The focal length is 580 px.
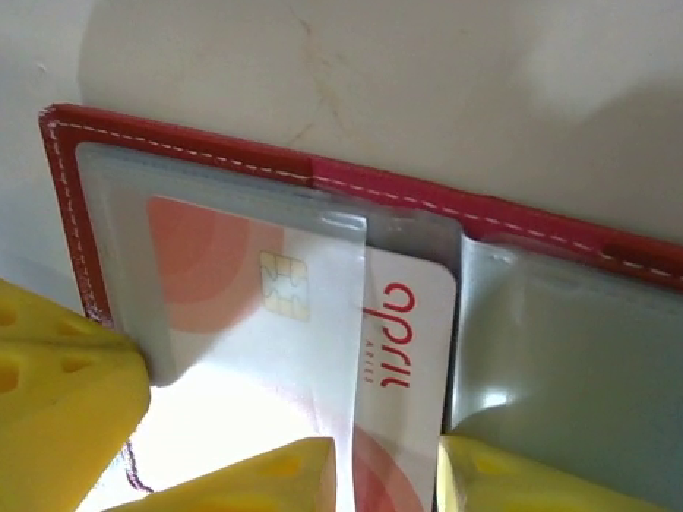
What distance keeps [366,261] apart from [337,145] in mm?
17

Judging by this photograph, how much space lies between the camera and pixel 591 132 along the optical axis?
0.06 m

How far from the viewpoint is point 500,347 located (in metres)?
0.08

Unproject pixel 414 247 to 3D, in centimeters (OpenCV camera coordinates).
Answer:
(1.0, -0.1, 8.0)

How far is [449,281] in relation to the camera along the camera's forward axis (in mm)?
78

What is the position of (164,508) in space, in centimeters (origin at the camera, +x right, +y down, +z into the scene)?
(-2.1, 3.0, 6.9)

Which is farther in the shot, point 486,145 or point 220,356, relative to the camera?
point 220,356

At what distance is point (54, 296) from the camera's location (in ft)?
0.49

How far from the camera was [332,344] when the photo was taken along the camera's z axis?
92 millimetres

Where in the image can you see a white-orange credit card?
[405,334]

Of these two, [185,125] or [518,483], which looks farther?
[185,125]

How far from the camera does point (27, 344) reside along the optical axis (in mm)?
107

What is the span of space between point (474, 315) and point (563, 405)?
18mm

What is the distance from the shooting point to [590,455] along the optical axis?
8.0 centimetres

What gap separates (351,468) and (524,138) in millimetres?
65

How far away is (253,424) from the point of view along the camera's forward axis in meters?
0.11

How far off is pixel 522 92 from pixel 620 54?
11 millimetres
